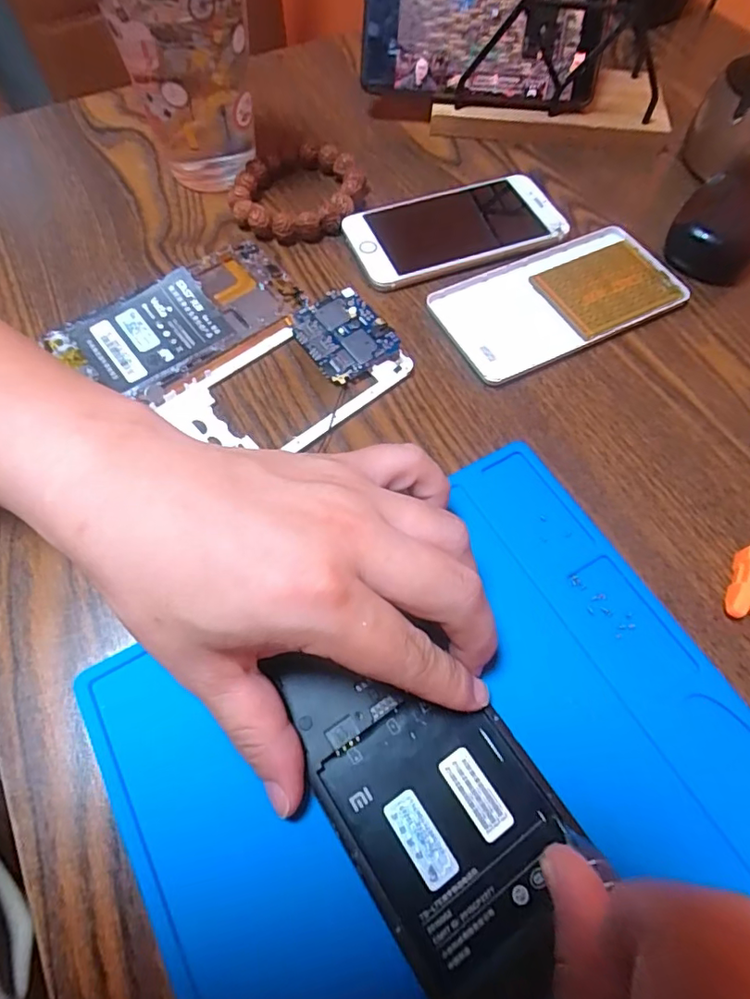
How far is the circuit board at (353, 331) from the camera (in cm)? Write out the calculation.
Edges: (310, 304), (368, 376)
Actual size ≈ 5.2 cm
Size in pixels = √((368 − 310)² + (376 − 304)²) = 92 px
Focal length ≈ 540 px
Distance from the camera = focal length × actual size / size in pixels = 540 × 5.2 / 92 = 30.5 cm
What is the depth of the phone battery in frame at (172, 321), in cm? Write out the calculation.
Edges: (84, 373), (285, 274)
Actual size ≈ 12.5 cm
Size in pixels = √((285 − 84)² + (373 − 274)²) = 224 px
Distance from the camera = focal length × actual size / size in pixels = 540 × 12.5 / 224 = 30.1 cm
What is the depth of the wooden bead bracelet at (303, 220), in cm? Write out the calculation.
Edges: (229, 193), (367, 192)
Actual size ≈ 8.9 cm
Size in pixels = √((367 − 229)² + (193 − 192)²) = 138 px
Distance from the camera = focal length × actual size / size in pixels = 540 × 8.9 / 138 = 34.8 cm
